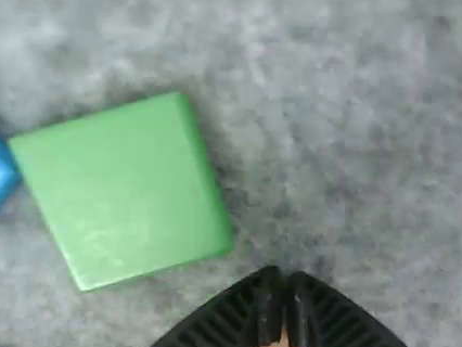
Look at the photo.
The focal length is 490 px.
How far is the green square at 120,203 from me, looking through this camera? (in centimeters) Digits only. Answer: 10.5
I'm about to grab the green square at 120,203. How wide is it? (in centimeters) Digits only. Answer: 3.7
